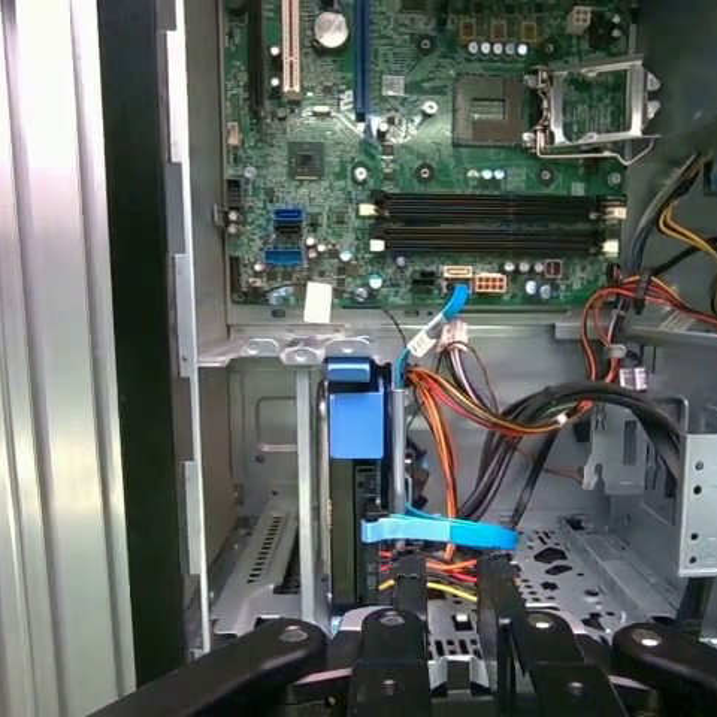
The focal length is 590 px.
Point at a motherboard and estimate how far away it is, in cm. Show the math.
Pixel: (390, 179)
Edge pixels: (226, 154), (592, 154)
Span in pixels = 592 - 226 = 366 px
Real span ≈ 22.5 cm
Depth = focal length * real span / span in pixels = 590 * 22.5 / 366 = 36.3 cm
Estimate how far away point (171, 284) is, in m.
0.215
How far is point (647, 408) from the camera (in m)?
0.304
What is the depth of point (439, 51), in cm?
36.2
